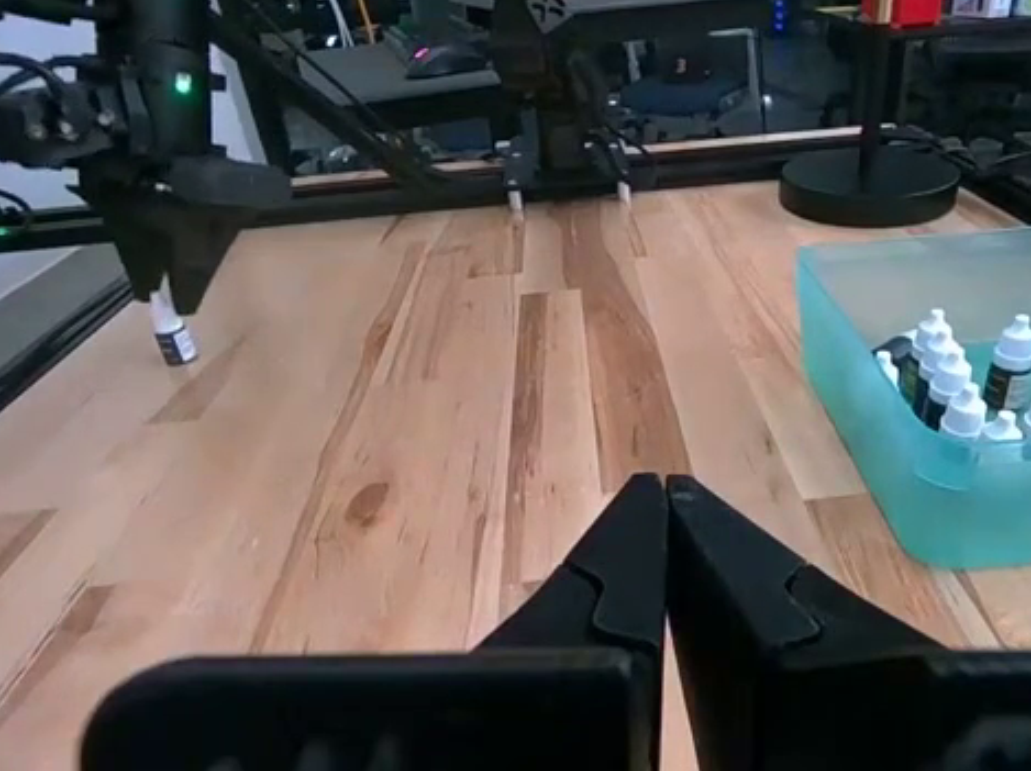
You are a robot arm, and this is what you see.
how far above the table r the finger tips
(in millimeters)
141mm
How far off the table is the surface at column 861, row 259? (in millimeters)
56mm
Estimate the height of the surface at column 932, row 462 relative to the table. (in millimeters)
50mm
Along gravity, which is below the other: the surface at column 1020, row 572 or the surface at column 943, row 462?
the surface at column 1020, row 572
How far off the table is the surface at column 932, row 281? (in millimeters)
39mm
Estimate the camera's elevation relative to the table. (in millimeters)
214mm
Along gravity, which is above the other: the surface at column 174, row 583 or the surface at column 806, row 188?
the surface at column 806, row 188
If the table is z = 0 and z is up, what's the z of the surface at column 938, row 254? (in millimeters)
55mm
